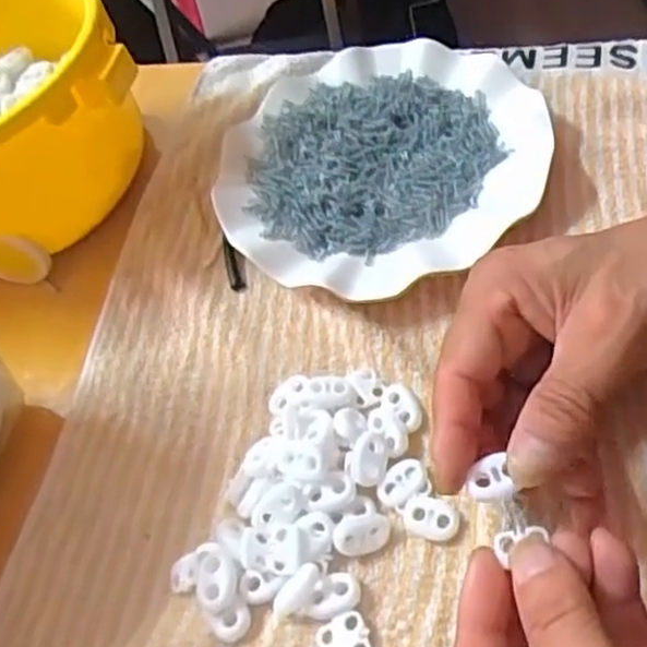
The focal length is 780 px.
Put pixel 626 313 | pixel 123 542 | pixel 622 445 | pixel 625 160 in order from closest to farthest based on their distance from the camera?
pixel 626 313 → pixel 622 445 → pixel 123 542 → pixel 625 160

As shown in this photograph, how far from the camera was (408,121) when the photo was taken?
17.36 inches

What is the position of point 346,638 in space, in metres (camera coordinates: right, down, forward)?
(0.010, 0.116, 0.308)

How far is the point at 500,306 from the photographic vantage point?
278 mm

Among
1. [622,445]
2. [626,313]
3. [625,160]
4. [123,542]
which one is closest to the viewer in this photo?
[626,313]

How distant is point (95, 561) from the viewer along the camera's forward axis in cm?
36.0

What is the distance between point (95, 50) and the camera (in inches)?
16.26

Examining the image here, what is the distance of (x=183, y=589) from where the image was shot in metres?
0.335

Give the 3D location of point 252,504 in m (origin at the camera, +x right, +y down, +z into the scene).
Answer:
(-0.028, 0.073, 0.339)

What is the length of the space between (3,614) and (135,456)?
3.07 inches

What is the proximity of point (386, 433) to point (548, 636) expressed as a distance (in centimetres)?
12.7

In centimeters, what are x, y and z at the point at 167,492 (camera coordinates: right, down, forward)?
(-6.7, 7.3, 36.8)

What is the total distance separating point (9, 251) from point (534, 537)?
32.0 centimetres

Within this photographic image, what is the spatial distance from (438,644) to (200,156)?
0.319m

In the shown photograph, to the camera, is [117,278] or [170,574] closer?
[170,574]

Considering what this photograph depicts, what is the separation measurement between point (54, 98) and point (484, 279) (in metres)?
0.241

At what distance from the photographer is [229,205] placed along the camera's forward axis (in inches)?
16.80

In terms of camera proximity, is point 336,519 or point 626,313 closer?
point 626,313

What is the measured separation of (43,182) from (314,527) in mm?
225

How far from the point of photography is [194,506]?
0.361 m

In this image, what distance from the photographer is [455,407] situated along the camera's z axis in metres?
0.278

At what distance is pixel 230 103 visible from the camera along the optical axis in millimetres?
500

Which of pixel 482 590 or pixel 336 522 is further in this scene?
pixel 336 522
